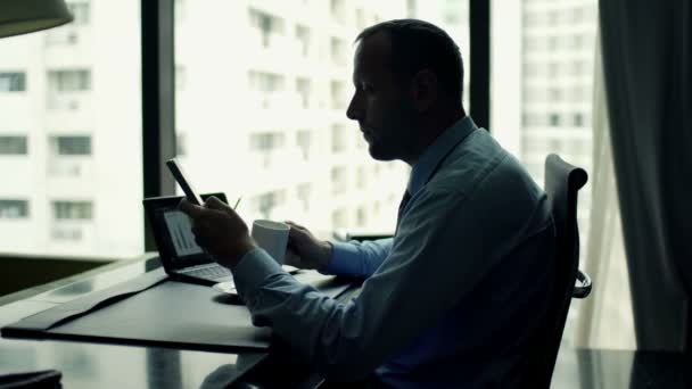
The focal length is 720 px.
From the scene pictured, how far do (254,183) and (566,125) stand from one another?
121 cm

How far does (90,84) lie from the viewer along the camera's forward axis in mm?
2932

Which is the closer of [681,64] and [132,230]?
[681,64]

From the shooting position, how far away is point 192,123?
2.89 m

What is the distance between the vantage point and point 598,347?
244cm

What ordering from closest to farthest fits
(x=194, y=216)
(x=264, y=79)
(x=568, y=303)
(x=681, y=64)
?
1. (x=568, y=303)
2. (x=194, y=216)
3. (x=681, y=64)
4. (x=264, y=79)

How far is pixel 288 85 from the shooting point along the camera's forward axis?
2.85 m

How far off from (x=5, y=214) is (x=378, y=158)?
238 centimetres

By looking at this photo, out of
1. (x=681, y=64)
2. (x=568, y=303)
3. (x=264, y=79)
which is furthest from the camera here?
(x=264, y=79)

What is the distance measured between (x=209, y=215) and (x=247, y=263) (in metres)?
0.10

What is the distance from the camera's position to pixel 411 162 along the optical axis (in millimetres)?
1263

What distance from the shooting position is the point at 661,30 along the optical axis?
226 centimetres

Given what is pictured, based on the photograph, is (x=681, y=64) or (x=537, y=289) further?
(x=681, y=64)

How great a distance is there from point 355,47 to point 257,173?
5.60ft

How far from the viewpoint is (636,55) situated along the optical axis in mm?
2275

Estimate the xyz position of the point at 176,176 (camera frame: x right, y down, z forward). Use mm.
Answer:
(-293, -31, 1255)

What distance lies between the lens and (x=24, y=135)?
300 centimetres

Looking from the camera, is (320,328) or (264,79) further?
(264,79)

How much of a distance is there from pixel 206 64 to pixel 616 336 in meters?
1.82

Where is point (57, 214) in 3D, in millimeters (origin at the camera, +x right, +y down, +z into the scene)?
(-1212, 84, 3039)

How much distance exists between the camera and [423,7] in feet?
8.57

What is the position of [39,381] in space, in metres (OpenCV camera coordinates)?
(-0.33, 0.20, 0.79)

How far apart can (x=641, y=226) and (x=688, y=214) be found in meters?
0.15
